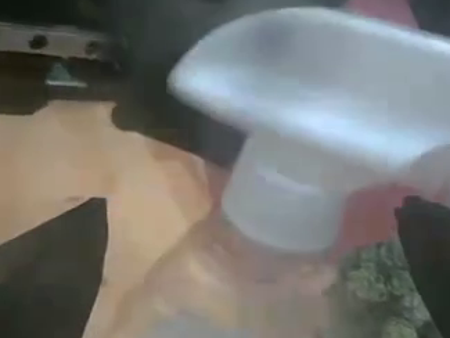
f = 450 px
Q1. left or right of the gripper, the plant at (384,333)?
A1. right

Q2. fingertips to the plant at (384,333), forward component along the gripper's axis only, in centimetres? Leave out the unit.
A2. 12.2

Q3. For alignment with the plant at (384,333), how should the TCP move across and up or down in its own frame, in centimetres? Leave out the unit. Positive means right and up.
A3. (9.7, -15.6)

